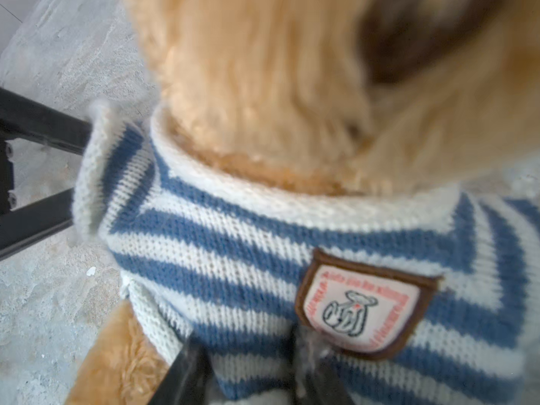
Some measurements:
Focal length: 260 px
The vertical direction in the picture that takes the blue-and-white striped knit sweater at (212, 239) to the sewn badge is down.
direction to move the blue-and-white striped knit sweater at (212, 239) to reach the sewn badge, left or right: right
